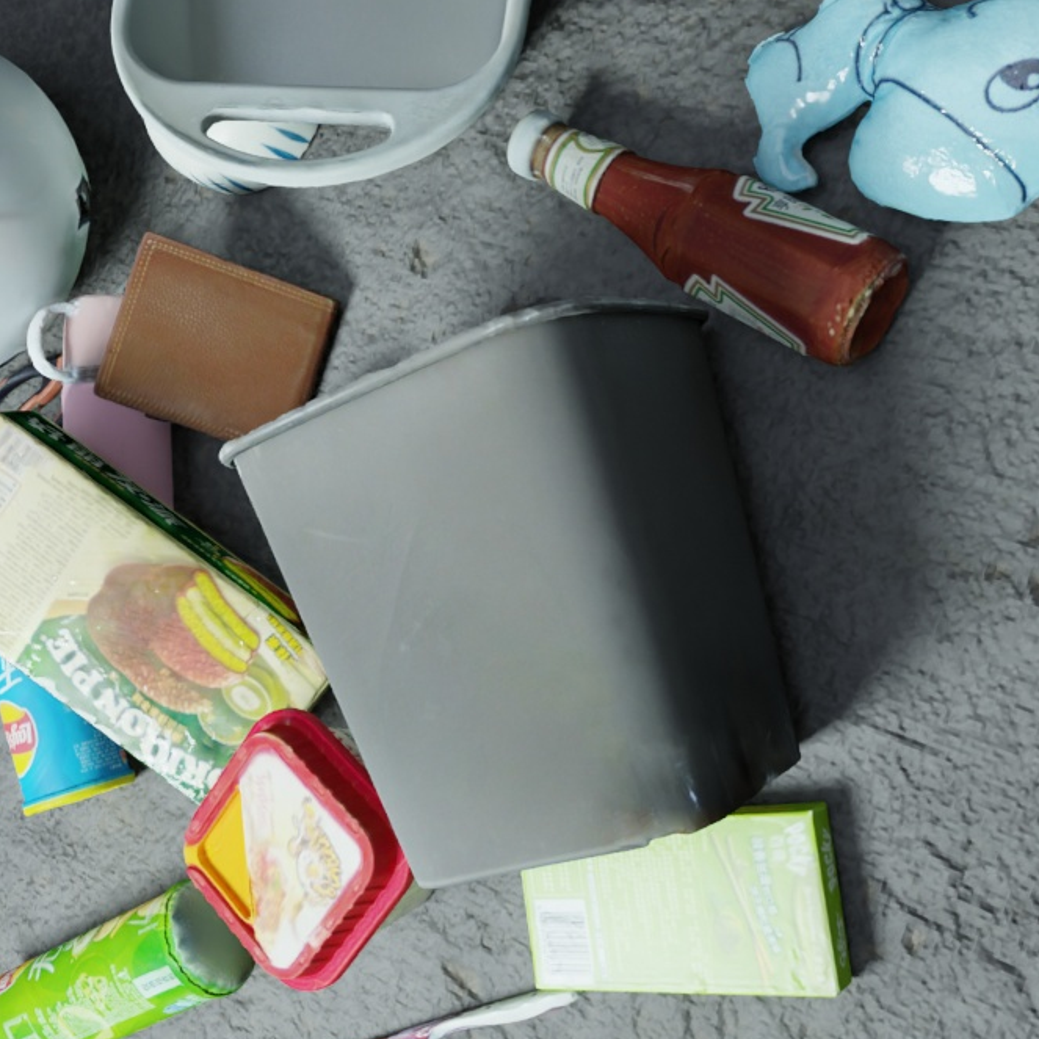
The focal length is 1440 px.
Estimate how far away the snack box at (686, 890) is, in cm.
70.0
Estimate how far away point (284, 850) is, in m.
0.693
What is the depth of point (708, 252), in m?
0.652
